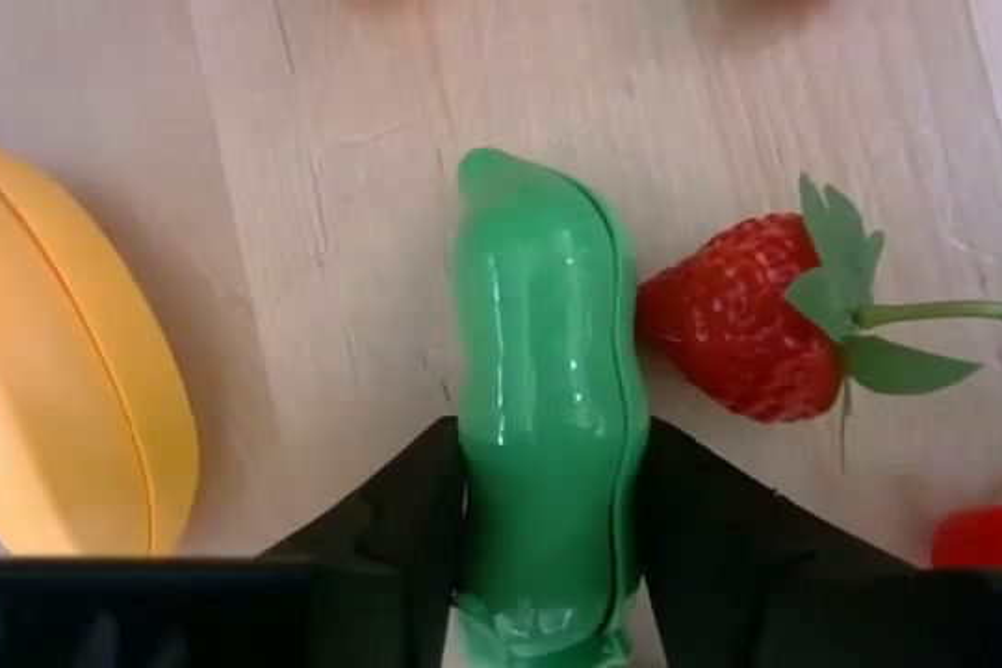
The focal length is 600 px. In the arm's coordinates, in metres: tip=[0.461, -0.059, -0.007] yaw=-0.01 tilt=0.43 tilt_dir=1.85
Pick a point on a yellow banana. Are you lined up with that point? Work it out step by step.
Yellow banana: pixel (45, 353)
Spot straight below the gripper: (549, 445)
Error right in the picture ~ -0.069 m
Error up in the picture ~ 0.016 m
Picture right, in the arm's axes = (cos(yaw), sin(yaw)) = (cos(-0.01), sin(-0.01)) = (1.000, -0.010)
Picture up, in the arm's axes = (-sin(yaw), cos(yaw)) = (0.010, 1.000)
Move = error right * picture right + error up * picture up = -0.069 * (1.000, -0.010) + 0.016 * (0.010, 1.000) = (-0.069, 0.017) m
Goal = tip + move = (0.461, -0.059) + (-0.069, 0.017) = (0.392, -0.042) m
Length of the move = sqrt((-0.069)**2 + 0.017**2) = 0.071 m
Lined up (within 0.02 m)? 0.071 >= 0.02, so no
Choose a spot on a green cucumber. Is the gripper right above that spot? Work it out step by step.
Green cucumber: pixel (544, 392)
Spot straight below the gripper: (549, 445)
Error right in the picture ~ 0.001 m
Error up in the picture ~ 0.010 m
Picture right, in the arm's axes = (cos(yaw), sin(yaw)) = (cos(-0.01), sin(-0.01)) = (1.000, -0.010)
Picture up, in the arm's axes = (-sin(yaw), cos(yaw)) = (0.010, 1.000)
Move = error right * picture right + error up * picture up = 0.001 * (1.000, -0.010) + 0.010 * (0.010, 1.000) = (0.001, 0.010) m
Goal = tip + move = (0.461, -0.059) + (0.001, 0.010) = (0.462, -0.049) m
Length of the move = sqrt(0.001**2 + 0.010**2) = 0.010 m
Lined up (within 0.02 m)? 0.010 < 0.02, so yes
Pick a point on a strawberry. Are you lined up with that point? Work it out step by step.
Strawberry: pixel (739, 334)
Spot straight below the gripper: (549, 445)
Error right in the picture ~ 0.027 m
Error up in the picture ~ 0.018 m
Picture right, in the arm's axes = (cos(yaw), sin(yaw)) = (cos(-0.01), sin(-0.01)) = (1.000, -0.010)
Picture up, in the arm's axes = (-sin(yaw), cos(yaw)) = (0.010, 1.000)
Move = error right * picture right + error up * picture up = 0.027 * (1.000, -0.010) + 0.018 * (0.010, 1.000) = (0.027, 0.018) m
Goal = tip + move = (0.461, -0.059) + (0.027, 0.018) = (0.488, -0.041) m
Length of the move = sqrt(0.027**2 + 0.018**2) = 0.032 m
Lined up (within 0.02 m)? 0.032 >= 0.02, so no
